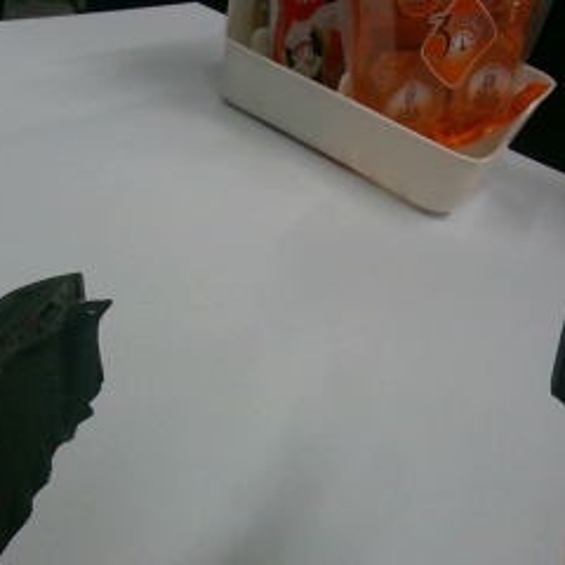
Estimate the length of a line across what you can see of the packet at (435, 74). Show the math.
True size: about 11.0 cm
Edges: (349, 74), (516, 74)
Apparent size = 516 - 349 = 167 px
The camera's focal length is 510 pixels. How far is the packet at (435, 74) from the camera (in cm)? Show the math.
Distance from the camera = focal length * true size / apparent size = 510 * 11.0 / 167 = 33.6 cm
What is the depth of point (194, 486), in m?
0.17
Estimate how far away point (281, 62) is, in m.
0.38
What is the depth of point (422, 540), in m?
0.18
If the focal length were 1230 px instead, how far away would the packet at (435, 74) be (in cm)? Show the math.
Distance from the camera = focal length * true size / apparent size = 1230 * 11.0 / 167 = 81.0 cm
